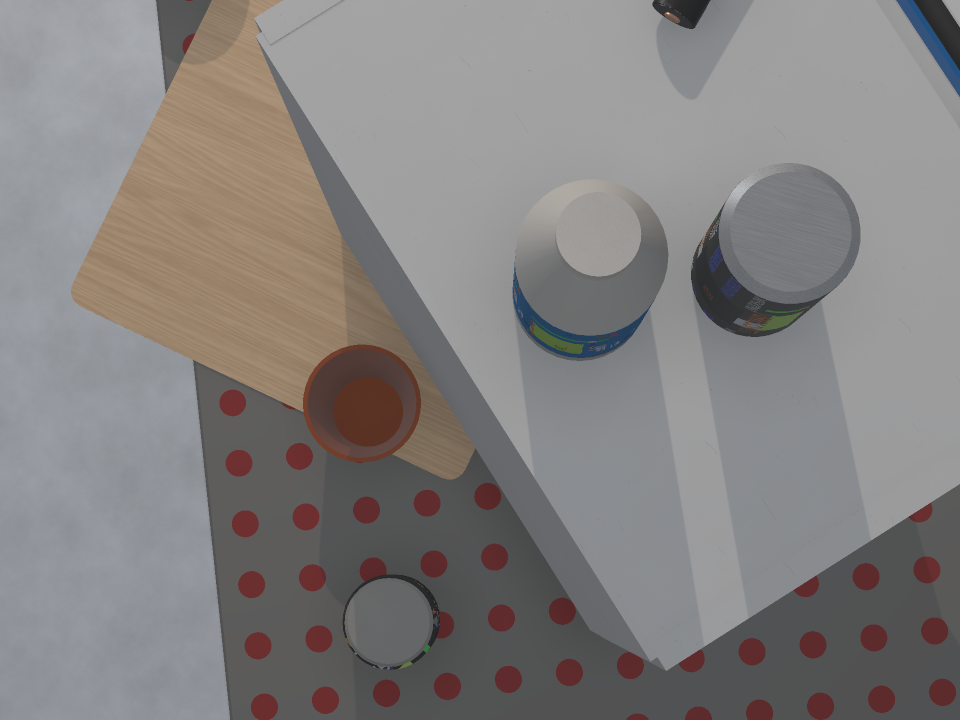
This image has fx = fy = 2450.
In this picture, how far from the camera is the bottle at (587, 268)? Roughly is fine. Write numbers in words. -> Eight hundred fifty-nine millimetres.
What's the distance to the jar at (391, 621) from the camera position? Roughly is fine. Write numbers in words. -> One thousand five hundred twenty-nine millimetres.
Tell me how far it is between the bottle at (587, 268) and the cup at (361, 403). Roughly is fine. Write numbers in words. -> Eight hundred one millimetres.
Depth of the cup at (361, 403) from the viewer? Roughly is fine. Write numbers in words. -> One thousand six hundred forty-nine millimetres.
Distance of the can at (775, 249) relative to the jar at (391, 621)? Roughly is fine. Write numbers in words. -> Six hundred seventy-four millimetres.
